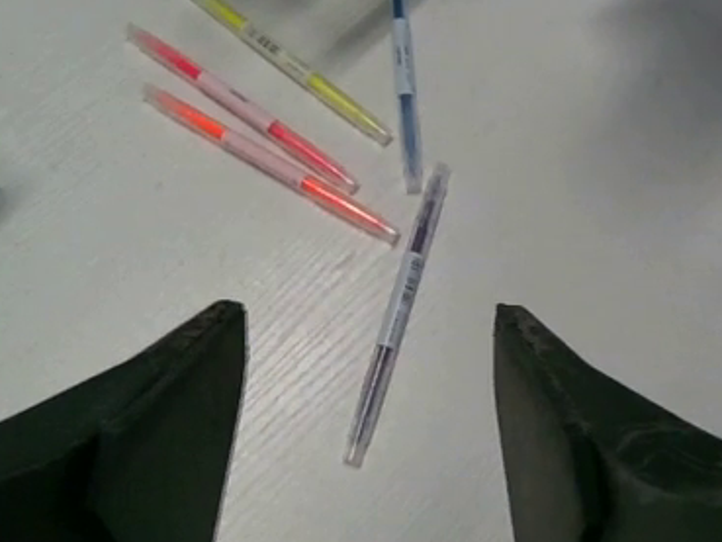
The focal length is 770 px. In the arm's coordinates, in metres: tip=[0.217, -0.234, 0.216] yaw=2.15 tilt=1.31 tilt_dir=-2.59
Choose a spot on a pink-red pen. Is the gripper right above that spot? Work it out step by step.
Pink-red pen: at (171, 59)
Where the gripper would land: (344, 465)
Error right in the image ≈ -0.099 m
Error up in the image ≈ 0.205 m
Image right, in the arm's axes = (cos(yaw), sin(yaw)) = (cos(2.15), sin(2.15)) = (-0.547, 0.837)
Image up, in the arm's axes = (-sin(yaw), cos(yaw)) = (-0.837, -0.547)
Move = error right * image right + error up * image up = -0.099 * (-0.547, 0.837) + 0.205 * (-0.837, -0.547) = (-0.117, -0.195) m
New position = tip + move = (0.217, -0.234) + (-0.117, -0.195) = (0.100, -0.429) m
Length of the move = sqrt((-0.117)^2 + (-0.195)^2) = 0.227 m
Lined up (within 0.02 m)? 0.227 >= 0.02, so no
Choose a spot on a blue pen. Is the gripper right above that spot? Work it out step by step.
Blue pen: at (402, 42)
Where the gripper would land: (344, 465)
Error right in the image ≈ 0.024 m
Error up in the image ≈ 0.223 m
Image right, in the arm's axes = (cos(yaw), sin(yaw)) = (cos(2.15), sin(2.15)) = (-0.547, 0.837)
Image up, in the arm's axes = (-sin(yaw), cos(yaw)) = (-0.837, -0.547)
Move = error right * image right + error up * image up = 0.024 * (-0.547, 0.837) + 0.223 * (-0.837, -0.547) = (-0.200, -0.102) m
New position = tip + move = (0.217, -0.234) + (-0.200, -0.102) = (0.017, -0.336) m
Length of the move = sqrt((-0.200)^2 + (-0.102)^2) = 0.225 m
Lined up (within 0.02 m)? 0.225 >= 0.02, so no
